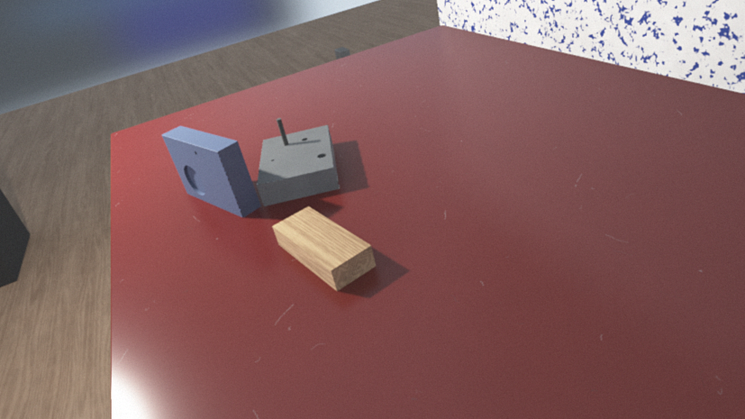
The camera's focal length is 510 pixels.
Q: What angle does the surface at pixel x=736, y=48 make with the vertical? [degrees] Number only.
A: 0
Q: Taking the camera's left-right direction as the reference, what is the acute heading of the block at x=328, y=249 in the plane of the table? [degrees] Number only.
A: 52
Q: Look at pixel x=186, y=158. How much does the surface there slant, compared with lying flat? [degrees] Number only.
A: 90
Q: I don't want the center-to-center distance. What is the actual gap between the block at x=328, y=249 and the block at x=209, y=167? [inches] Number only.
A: 3.8
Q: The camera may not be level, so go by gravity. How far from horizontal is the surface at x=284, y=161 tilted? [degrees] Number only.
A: 0
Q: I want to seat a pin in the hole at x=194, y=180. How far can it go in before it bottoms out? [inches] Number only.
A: 0.2
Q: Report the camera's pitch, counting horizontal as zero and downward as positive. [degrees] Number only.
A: 32
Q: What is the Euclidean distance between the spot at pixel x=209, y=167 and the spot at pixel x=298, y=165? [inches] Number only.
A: 4.5
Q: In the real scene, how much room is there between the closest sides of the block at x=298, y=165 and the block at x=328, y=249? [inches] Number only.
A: 2.9
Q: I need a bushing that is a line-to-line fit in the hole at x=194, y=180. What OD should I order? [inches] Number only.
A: 1.9
